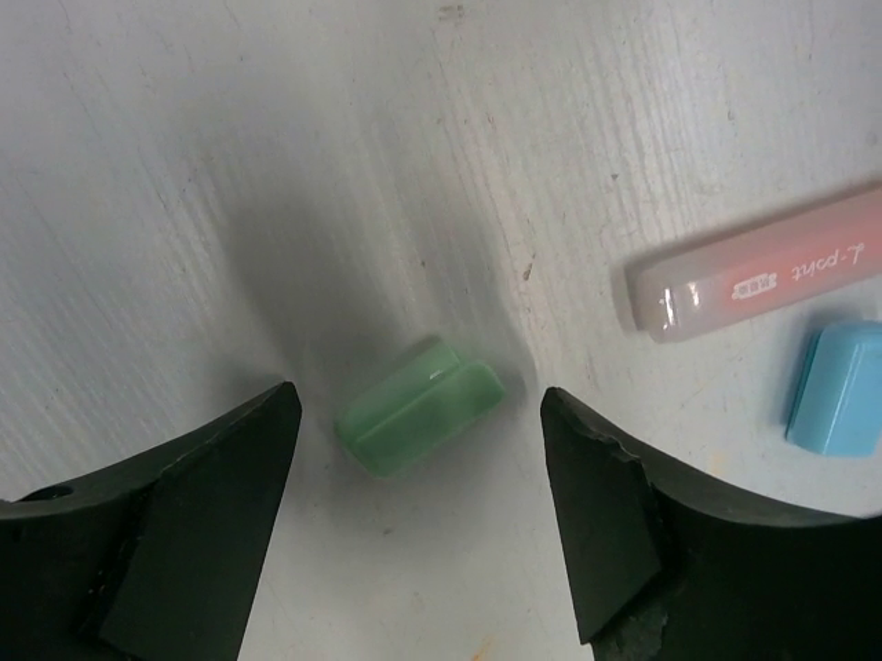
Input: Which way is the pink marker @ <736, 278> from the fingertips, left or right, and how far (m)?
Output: 0.084 right
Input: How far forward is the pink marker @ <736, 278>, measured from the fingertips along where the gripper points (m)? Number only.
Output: 0.021
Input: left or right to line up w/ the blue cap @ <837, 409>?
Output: right
